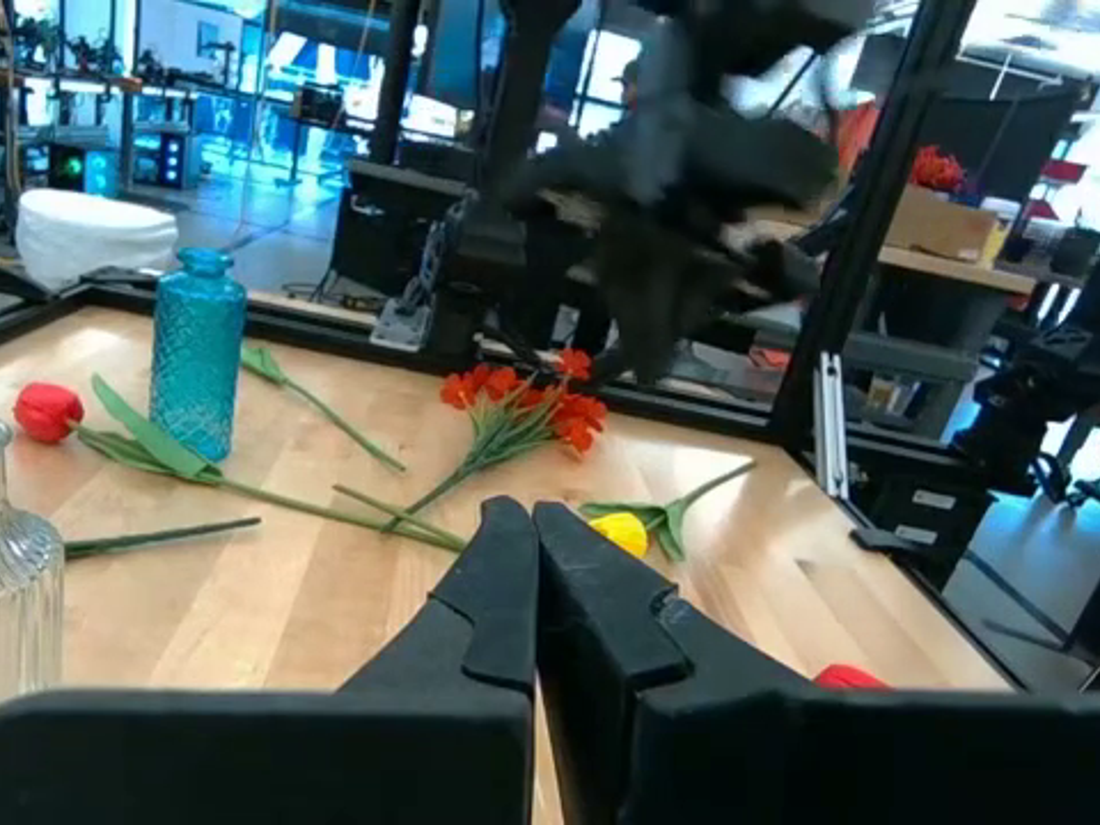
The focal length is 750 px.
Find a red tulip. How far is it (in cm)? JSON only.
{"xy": [49, 404], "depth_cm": 48.2}
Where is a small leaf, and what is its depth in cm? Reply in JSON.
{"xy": [175, 457], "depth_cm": 48.0}
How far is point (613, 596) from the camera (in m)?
0.075
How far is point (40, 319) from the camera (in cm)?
68.7
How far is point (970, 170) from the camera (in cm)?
313.9
